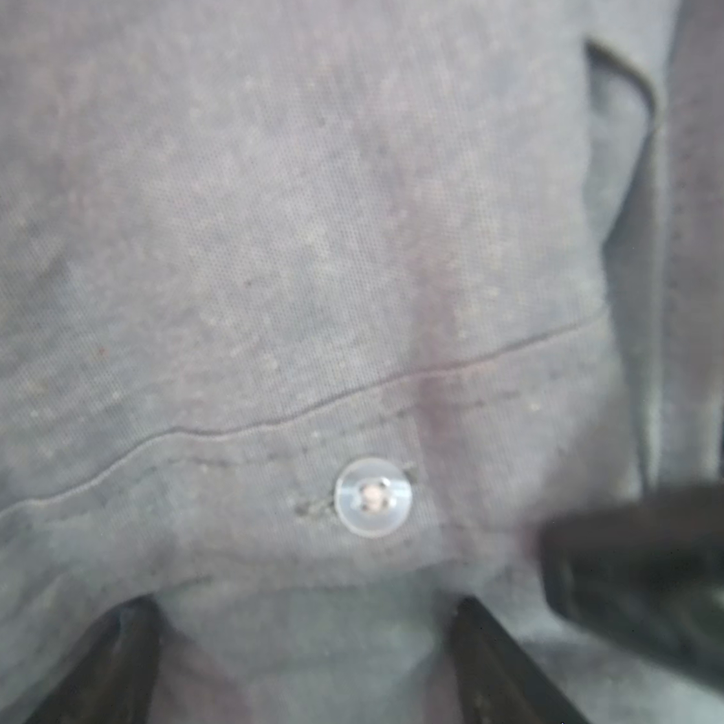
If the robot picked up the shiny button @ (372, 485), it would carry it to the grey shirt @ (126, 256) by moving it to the left in the frame.
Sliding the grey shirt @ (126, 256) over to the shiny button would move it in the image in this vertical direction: down.
